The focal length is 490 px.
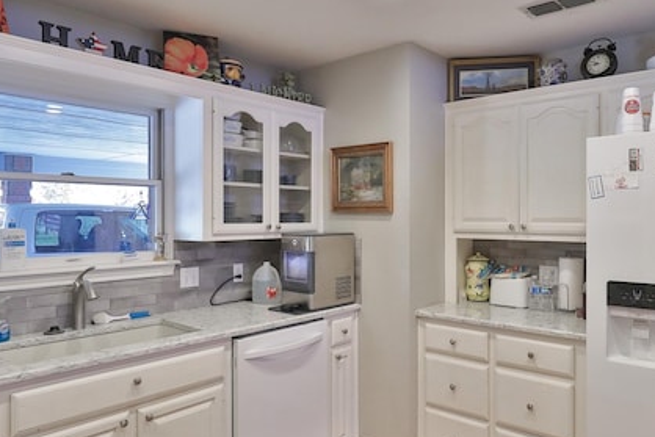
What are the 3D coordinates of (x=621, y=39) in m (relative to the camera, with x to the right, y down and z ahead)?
(1.65, -1.00, 2.55)

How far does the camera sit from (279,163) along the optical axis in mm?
3079

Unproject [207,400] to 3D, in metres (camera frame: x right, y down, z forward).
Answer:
(-0.54, 0.83, 2.33)

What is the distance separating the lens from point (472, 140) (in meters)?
2.90

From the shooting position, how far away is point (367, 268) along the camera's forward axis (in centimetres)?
301

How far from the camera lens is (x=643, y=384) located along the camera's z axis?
6.06 ft

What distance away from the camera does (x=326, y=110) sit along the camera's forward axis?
3217 millimetres

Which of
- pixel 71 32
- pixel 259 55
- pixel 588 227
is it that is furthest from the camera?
pixel 259 55

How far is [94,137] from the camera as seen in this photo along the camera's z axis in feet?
8.91

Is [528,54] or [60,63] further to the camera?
[528,54]

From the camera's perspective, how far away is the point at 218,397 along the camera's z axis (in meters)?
2.38

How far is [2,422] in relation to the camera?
1809 millimetres

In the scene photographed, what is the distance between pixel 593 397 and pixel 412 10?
1.93 metres

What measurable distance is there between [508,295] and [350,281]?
0.95 m

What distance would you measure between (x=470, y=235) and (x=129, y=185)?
2.00 meters

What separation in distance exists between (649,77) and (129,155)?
9.14ft

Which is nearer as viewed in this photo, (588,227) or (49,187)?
(588,227)

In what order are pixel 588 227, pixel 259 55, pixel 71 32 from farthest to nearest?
1. pixel 259 55
2. pixel 71 32
3. pixel 588 227

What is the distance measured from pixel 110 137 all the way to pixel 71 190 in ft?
1.18

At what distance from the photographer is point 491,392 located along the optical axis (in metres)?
2.54

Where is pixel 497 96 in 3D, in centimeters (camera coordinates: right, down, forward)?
(101, -72, 276)

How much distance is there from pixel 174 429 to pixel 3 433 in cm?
63

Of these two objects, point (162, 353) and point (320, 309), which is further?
point (320, 309)
